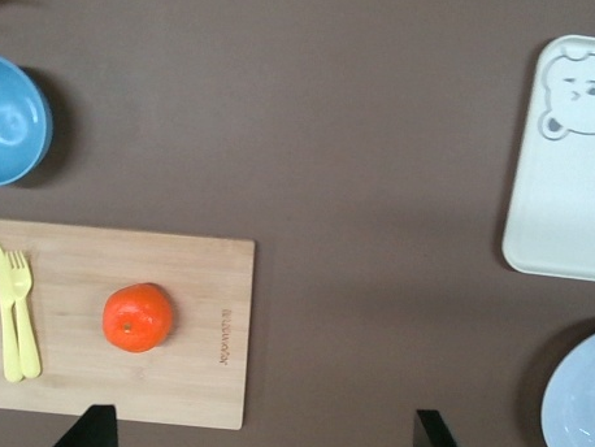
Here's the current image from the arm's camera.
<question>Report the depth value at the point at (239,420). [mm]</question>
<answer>613</answer>
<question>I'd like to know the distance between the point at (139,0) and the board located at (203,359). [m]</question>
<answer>0.413</answer>
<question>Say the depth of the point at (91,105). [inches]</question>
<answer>22.6</answer>
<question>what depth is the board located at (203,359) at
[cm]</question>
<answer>60.1</answer>
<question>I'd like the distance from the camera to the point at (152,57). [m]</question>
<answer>0.566</answer>
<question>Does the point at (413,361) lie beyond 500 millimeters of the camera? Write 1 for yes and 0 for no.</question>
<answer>1</answer>
